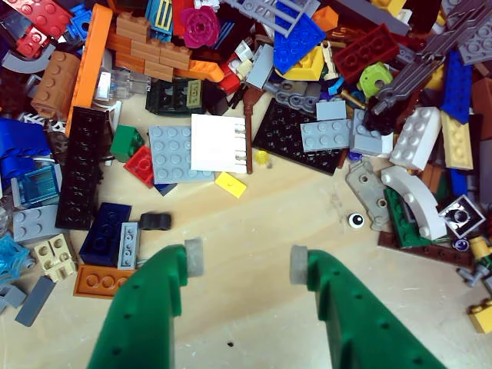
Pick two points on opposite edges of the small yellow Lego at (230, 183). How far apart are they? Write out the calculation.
Real size ≈ 2.2 cm
Opposite edges: (217, 175), (243, 192)
Size in pixels = sqrt((243 - 217)^2 + (192 - 175)^2) = 31 px
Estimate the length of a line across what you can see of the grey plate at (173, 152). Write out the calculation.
Real size ≈ 4.0 cm
Opposite edges: (179, 126), (184, 182)
Size in pixels = sqrt((184 - 179)^2 + (182 - 126)^2) = 56 px
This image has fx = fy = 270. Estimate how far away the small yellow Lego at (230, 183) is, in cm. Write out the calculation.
Depth = focal length * real size / size in pixels = 270 * 2.2 / 31 = 19.2 cm
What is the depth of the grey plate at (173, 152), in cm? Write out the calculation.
Depth = focal length * real size / size in pixels = 270 * 4.0 / 56 = 19.3 cm
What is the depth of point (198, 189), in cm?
19.7
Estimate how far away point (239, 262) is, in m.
0.190
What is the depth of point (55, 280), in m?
0.181
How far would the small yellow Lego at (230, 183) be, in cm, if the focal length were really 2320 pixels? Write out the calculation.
Depth = focal length * real size / size in pixels = 2320 * 2.2 / 31 = 164.6 cm
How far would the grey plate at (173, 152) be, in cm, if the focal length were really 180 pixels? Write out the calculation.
Depth = focal length * real size / size in pixels = 180 * 4.0 / 56 = 12.9 cm
